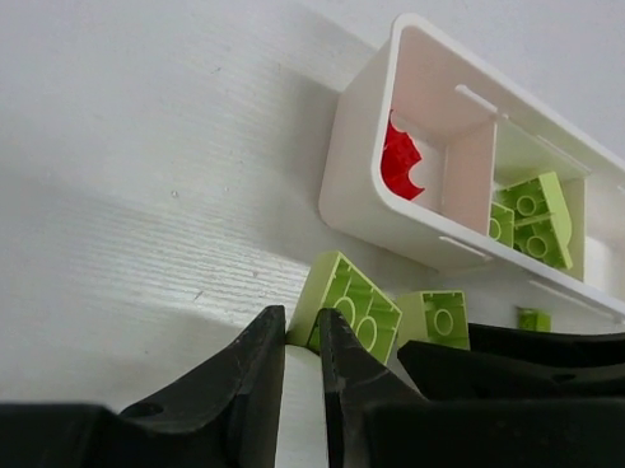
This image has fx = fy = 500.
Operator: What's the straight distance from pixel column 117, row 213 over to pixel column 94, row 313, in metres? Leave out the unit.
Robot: 0.042
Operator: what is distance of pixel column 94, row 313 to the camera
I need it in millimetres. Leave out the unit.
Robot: 194
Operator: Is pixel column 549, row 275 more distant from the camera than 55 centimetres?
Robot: No.
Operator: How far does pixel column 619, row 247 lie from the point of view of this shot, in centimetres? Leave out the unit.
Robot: 39.4
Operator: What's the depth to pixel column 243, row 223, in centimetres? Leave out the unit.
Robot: 23.5
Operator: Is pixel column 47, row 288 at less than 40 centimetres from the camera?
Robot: Yes.
